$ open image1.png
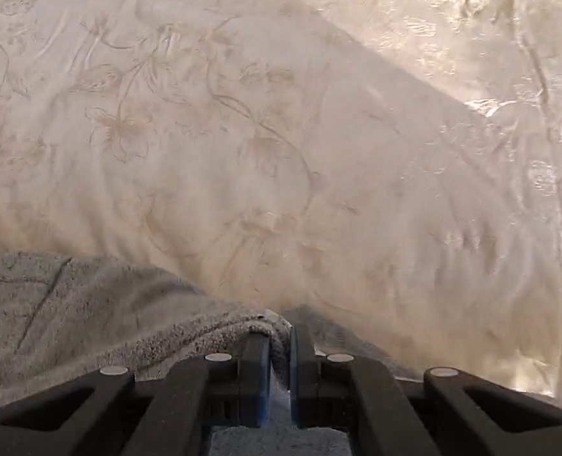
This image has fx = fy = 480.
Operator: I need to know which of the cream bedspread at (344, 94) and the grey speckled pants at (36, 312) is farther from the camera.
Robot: the cream bedspread
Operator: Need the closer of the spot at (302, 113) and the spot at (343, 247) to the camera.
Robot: the spot at (343, 247)
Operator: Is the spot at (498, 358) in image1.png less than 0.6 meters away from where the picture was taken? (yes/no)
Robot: yes
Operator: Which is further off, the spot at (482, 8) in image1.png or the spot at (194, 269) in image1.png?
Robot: the spot at (482, 8) in image1.png
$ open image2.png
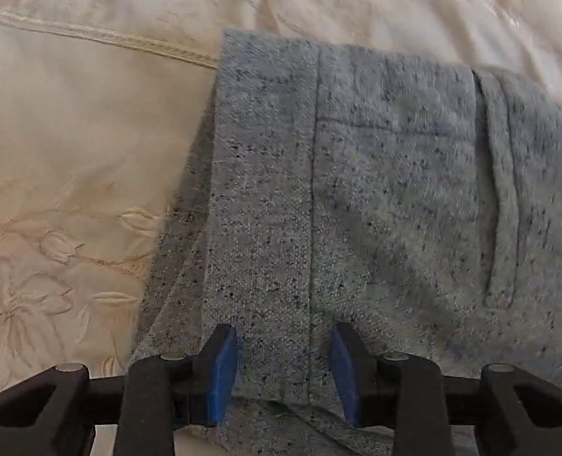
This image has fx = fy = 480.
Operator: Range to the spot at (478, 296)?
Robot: 0.151 meters
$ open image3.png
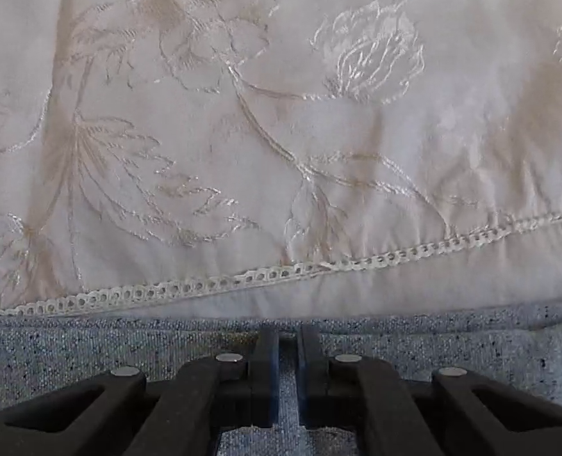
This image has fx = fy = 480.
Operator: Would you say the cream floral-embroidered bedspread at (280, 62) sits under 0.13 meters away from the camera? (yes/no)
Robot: no
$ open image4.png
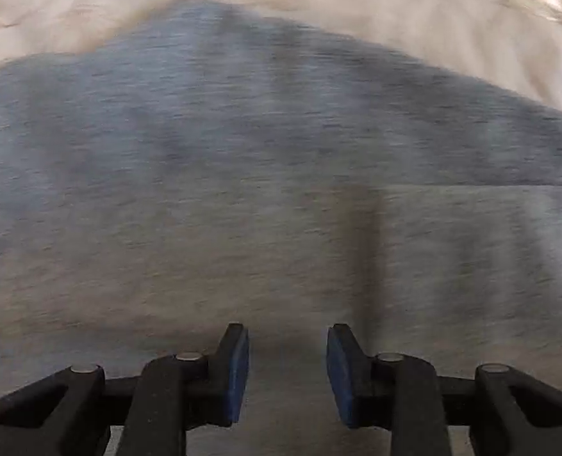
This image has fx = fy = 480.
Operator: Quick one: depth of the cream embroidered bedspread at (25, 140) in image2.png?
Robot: 0.193 meters
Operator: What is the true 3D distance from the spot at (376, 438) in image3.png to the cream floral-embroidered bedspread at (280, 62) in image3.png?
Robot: 0.155 meters
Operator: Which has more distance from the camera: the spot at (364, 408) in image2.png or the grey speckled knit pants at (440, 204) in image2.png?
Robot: the grey speckled knit pants at (440, 204) in image2.png
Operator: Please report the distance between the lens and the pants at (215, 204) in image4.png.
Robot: 0.181 meters
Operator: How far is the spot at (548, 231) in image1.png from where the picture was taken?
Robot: 0.453 meters
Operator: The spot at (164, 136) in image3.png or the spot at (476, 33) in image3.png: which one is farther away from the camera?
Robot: the spot at (476, 33) in image3.png
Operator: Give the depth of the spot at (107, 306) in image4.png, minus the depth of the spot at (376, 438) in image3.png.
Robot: 0.102 meters
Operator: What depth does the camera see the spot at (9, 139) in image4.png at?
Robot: 0.191 meters
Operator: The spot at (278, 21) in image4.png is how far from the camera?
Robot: 0.190 meters
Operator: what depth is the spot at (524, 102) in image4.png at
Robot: 0.181 meters
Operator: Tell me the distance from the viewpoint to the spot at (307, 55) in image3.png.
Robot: 0.188 meters
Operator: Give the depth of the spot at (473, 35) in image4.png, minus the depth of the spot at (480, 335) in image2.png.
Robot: 0.059 meters
